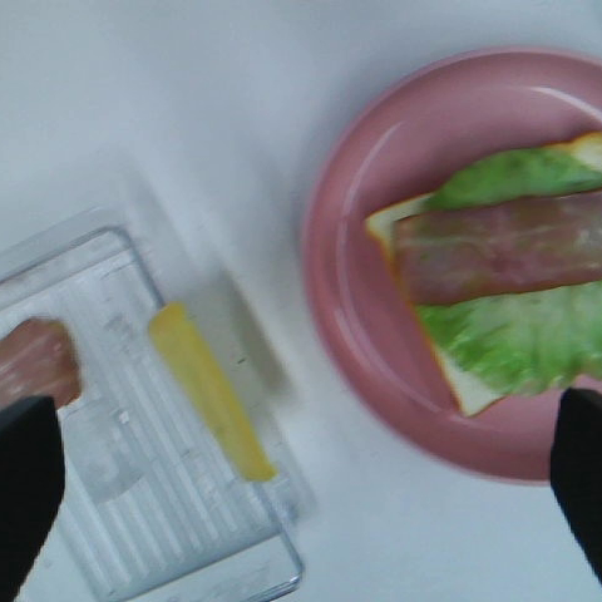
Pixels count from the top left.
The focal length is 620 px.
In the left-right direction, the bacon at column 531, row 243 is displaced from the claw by 0.105 meters to the right.
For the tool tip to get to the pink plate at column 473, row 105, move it 0.086 meters to the right, 0.040 meters up and 0.218 meters forward.
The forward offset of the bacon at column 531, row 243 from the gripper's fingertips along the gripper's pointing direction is 0.168 meters.
